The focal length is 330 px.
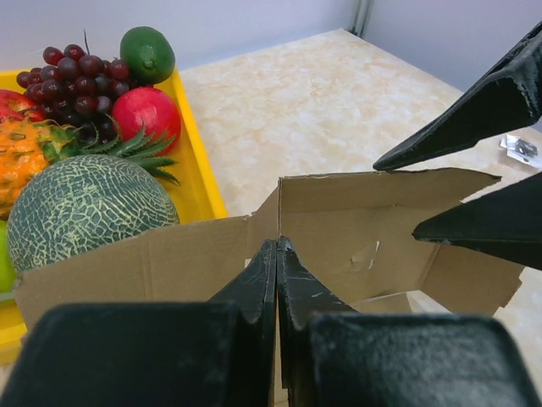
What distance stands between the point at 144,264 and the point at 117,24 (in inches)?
17.61

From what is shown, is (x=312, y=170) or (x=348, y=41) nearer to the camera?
(x=312, y=170)

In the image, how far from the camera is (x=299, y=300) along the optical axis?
0.08 m

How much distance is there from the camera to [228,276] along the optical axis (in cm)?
20.0

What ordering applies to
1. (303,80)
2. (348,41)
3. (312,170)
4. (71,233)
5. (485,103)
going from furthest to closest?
(348,41), (303,80), (312,170), (71,233), (485,103)

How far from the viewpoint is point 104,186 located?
22.2 cm

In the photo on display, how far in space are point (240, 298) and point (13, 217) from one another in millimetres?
218

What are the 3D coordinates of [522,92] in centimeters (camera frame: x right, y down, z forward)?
(8.4, -3.8, 11.1)

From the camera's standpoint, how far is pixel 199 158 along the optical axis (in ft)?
1.09

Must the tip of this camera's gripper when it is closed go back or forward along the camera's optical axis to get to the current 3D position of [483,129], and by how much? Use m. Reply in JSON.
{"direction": "back", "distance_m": 0.023}

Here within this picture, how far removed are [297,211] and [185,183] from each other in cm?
23.7

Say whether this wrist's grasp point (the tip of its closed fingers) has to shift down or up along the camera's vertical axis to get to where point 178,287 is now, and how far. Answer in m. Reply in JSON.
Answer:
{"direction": "down", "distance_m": 0.029}

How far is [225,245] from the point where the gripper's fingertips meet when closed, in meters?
0.05

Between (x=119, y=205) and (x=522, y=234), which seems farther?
(x=119, y=205)

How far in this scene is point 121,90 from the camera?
37.7 centimetres

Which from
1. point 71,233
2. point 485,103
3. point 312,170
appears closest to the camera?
point 485,103

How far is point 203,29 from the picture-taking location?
559 mm

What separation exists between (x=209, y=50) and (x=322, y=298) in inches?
23.76

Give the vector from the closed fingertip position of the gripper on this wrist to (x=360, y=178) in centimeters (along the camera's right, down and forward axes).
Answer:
(4.3, -3.2, 2.2)

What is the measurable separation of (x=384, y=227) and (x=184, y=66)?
19.68 inches

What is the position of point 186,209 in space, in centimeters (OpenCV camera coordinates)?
(-9.8, 0.5, 36.4)

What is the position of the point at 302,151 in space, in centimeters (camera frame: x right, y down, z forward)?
(3.7, -7.1, 44.7)

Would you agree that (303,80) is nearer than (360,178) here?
No

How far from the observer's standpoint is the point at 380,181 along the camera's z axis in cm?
18.0

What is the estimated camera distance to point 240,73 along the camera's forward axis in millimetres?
575

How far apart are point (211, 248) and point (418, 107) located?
47.9 cm

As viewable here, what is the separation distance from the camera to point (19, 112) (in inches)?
13.78
